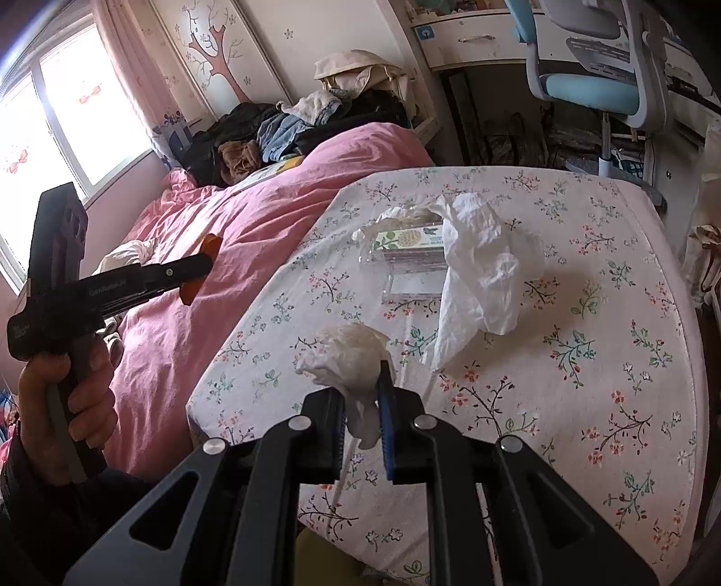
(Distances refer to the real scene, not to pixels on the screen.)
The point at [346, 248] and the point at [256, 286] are 14 centimetres apart.
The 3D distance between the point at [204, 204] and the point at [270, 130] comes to 38 centimetres.
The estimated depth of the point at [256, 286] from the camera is 37 centimetres.
